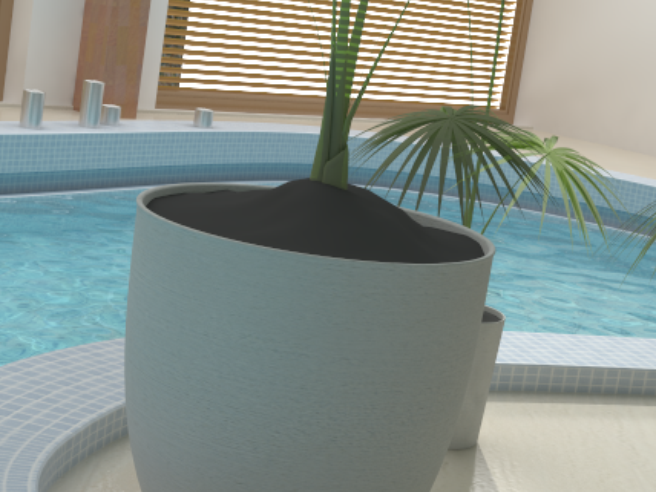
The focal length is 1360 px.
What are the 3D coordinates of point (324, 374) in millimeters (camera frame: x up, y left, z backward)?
(-208, 6, -2224)

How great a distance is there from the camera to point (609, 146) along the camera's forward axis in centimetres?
1176

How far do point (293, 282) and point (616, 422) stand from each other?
1.84 metres

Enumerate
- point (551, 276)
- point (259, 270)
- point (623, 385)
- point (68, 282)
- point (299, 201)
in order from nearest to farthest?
point (259, 270), point (299, 201), point (623, 385), point (68, 282), point (551, 276)

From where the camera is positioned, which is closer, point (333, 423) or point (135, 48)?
point (333, 423)

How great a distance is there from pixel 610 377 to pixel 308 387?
2.00 meters

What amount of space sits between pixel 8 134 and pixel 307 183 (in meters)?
4.70

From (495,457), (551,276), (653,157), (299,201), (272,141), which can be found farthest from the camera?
(653,157)

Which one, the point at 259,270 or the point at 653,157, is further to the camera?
the point at 653,157

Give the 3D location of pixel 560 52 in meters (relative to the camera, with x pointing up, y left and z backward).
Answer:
(1.73, -2.08, -12.07)

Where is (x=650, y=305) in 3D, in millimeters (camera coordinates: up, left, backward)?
(-290, -1576, -6641)

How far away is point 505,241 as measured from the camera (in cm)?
783

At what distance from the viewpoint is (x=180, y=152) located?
7981mm

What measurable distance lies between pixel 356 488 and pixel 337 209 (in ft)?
1.57

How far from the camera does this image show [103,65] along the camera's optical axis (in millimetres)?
8574

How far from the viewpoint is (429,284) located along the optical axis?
7.40ft

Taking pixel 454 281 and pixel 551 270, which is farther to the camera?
pixel 551 270

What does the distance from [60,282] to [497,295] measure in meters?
2.08

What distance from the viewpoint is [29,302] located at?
16.7 ft

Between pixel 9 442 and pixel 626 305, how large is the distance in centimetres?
433

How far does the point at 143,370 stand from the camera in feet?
7.77

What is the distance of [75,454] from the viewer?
114 inches

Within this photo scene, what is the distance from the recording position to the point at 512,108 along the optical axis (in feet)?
40.8
